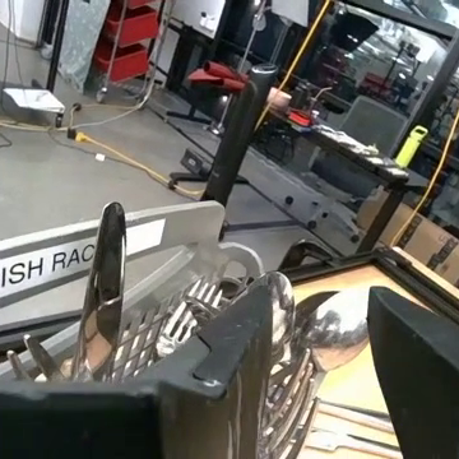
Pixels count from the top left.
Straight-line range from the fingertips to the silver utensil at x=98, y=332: 0.072 metres.
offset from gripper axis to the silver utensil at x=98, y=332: 0.067 metres left, 0.021 metres down.
